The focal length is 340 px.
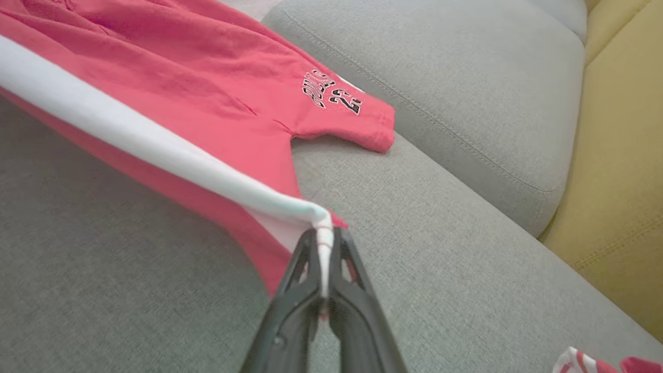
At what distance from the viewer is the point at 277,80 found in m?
0.307

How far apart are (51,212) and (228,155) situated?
0.324 ft

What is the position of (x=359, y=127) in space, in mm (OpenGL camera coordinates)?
(25, 52, -308)

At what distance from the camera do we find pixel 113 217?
18.4 cm

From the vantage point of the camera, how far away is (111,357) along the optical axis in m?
0.143

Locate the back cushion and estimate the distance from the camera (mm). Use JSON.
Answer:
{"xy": [466, 60], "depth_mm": 583}

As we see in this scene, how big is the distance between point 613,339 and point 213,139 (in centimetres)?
35.3

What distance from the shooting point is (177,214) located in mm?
197

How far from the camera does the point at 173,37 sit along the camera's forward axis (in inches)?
10.95

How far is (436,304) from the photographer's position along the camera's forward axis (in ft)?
0.718

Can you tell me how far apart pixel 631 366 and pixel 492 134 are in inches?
14.12

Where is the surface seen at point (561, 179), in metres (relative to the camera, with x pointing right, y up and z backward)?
(0.345, 0.011, -0.519)

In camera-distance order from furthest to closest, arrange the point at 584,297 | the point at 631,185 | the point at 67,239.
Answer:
the point at 631,185, the point at 584,297, the point at 67,239

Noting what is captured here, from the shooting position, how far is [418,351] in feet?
0.628

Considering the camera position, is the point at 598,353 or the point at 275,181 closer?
the point at 275,181

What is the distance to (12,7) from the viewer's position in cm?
21.1

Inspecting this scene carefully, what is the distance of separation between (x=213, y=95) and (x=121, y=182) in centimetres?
8.7

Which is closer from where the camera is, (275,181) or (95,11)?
(275,181)
